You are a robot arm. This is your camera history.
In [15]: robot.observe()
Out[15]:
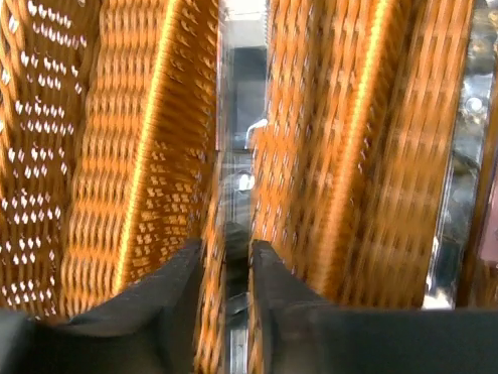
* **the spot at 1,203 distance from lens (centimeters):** 20.8
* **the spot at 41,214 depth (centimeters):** 23.0
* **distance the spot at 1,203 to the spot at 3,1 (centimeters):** 10.3
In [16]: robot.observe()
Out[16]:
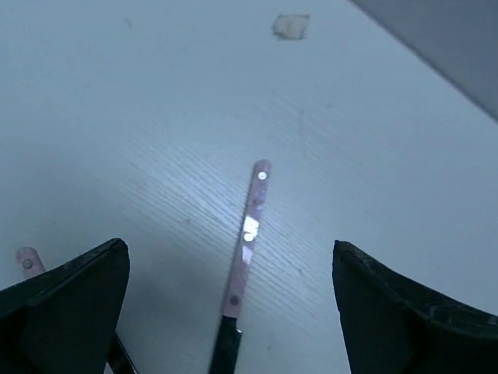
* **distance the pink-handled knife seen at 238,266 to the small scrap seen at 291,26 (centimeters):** 18.6
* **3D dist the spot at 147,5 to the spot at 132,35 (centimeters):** 2.6
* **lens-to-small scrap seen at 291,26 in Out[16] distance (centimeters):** 30.8
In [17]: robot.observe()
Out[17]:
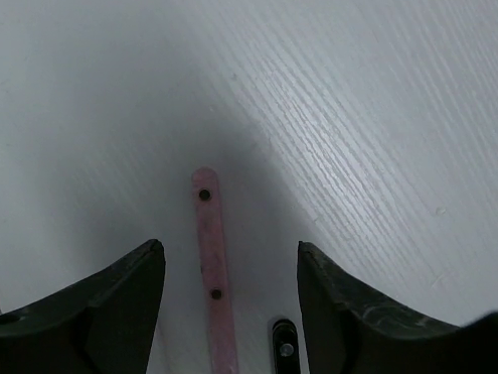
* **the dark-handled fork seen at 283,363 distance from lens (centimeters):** 18.6
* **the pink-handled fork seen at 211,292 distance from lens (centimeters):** 18.7
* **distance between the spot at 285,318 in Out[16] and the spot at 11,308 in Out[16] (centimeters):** 22.9
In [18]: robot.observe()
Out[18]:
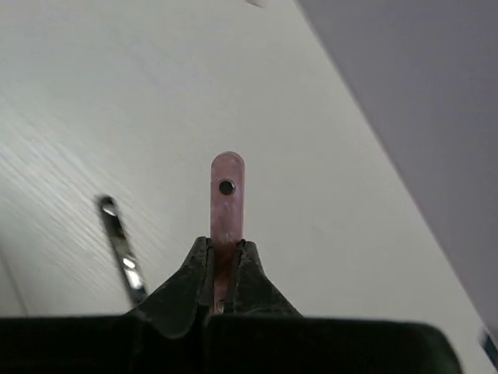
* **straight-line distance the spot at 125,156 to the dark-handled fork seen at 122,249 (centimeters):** 7.4
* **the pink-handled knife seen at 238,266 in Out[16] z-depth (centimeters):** 28.2
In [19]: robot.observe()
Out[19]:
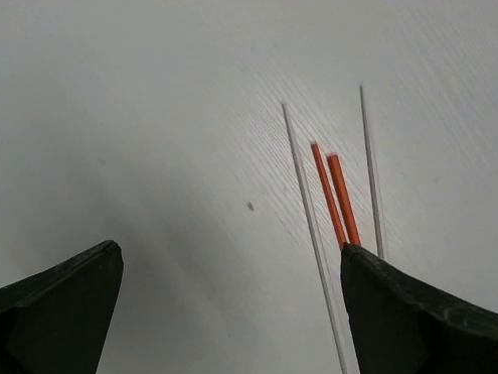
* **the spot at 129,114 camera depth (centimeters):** 30.8
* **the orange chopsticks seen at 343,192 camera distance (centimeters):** 31.6
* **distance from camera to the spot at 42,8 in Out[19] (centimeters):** 30.4
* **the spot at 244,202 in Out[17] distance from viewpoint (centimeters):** 18.3
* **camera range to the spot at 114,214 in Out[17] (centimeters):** 18.4
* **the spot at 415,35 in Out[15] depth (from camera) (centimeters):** 18.0
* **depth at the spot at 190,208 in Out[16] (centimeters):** 28.2
